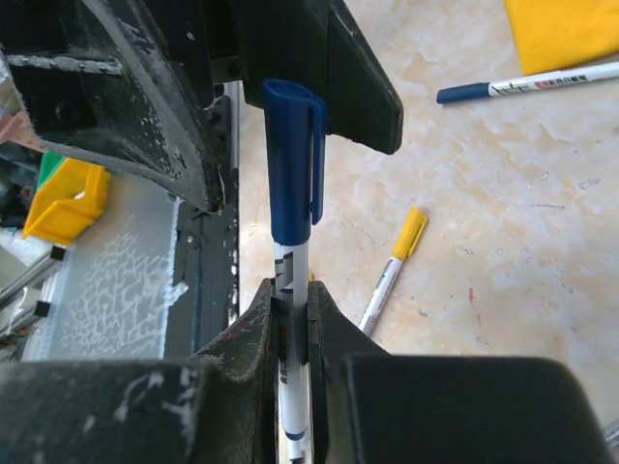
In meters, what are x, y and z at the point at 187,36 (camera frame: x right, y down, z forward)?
(-0.042, -0.068, 0.129)

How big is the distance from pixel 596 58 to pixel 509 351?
8.00 inches

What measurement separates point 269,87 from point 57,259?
2.767ft

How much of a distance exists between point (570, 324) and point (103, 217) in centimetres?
74.7

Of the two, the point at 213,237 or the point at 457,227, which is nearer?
the point at 457,227

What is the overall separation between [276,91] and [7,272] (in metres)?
3.575

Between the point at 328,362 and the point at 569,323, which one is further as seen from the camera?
the point at 569,323

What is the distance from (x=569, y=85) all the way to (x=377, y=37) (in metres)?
0.215

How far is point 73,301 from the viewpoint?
2.154 ft

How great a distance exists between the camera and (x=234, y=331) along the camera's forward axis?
0.092 metres

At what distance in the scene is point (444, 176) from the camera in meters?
0.296

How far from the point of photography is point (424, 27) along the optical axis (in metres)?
0.370

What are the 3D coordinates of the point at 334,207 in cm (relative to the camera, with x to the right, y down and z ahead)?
(2.3, -2.6, 35.8)

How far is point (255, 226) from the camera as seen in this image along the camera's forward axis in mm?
423

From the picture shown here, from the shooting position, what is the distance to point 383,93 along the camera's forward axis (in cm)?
8.9

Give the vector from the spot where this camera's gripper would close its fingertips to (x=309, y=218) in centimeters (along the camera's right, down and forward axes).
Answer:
(0.4, -2.5, -4.7)

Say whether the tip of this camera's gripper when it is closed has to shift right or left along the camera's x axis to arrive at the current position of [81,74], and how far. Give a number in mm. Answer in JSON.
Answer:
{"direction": "left", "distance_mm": 62}

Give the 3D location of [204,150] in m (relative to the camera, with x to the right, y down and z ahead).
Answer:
(-0.019, -0.015, 0.069)

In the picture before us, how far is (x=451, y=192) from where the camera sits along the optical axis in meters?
0.287

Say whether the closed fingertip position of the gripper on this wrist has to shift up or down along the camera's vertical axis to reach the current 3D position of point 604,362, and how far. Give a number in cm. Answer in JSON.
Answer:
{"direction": "down", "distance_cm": 4.7}

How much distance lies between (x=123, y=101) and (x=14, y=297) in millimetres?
988

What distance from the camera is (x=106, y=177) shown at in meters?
0.752

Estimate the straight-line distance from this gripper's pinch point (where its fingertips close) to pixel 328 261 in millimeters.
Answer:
192

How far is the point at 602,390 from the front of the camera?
7.59 inches

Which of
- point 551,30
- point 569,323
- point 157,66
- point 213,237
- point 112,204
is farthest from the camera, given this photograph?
point 112,204

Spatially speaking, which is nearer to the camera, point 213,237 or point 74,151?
point 74,151

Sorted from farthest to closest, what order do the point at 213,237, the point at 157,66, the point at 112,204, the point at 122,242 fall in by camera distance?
the point at 112,204 → the point at 122,242 → the point at 213,237 → the point at 157,66
